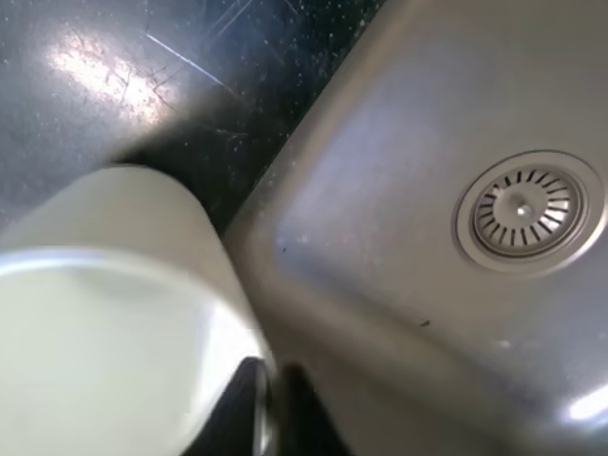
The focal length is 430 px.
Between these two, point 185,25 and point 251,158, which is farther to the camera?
point 251,158

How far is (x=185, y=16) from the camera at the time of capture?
123mm

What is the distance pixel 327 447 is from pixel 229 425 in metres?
0.016

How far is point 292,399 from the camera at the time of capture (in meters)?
0.080

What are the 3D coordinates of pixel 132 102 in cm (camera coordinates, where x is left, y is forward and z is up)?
(5.6, 13.7, 4.1)

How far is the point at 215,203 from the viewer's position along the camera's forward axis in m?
0.156

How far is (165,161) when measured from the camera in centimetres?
14.7

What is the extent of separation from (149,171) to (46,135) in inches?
1.50

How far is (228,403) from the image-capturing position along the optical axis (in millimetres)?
77

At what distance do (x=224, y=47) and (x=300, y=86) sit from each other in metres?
0.026

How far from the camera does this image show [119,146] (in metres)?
0.144

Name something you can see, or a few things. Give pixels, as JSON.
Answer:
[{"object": "drain", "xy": [527, 209]}]

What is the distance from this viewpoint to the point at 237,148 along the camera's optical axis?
0.145 meters

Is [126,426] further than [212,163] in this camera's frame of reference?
No

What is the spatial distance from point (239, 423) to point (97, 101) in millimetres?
115

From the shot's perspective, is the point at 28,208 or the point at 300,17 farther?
the point at 28,208

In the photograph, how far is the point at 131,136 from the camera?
0.142 m

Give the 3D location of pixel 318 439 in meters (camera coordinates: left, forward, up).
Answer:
(-0.002, 0.067, -0.033)
